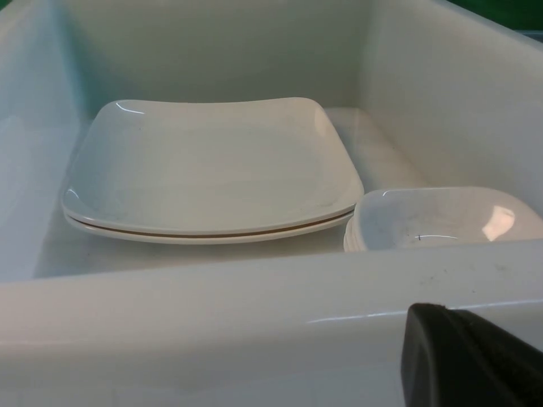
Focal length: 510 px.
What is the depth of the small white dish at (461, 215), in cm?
34.4
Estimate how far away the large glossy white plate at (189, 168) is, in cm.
44.5
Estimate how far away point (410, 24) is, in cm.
50.3
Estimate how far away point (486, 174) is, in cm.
40.1
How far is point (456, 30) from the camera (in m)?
0.428
